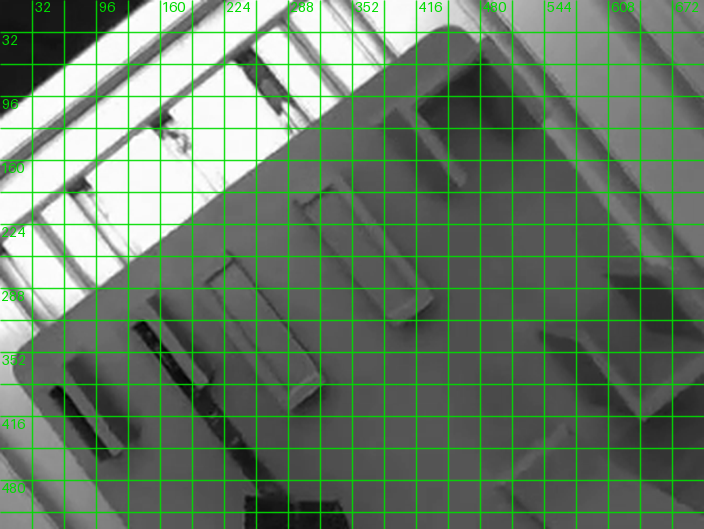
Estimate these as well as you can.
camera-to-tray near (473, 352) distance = 30.8 centimeters
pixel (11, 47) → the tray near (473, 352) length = 97.2 centimeters
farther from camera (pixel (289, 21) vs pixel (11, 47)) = Pixel (11, 47)
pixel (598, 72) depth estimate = 32.0 centimeters
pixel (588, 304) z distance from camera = 31.2 centimeters
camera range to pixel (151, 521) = 29.8 centimeters
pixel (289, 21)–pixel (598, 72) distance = 11.7 centimeters
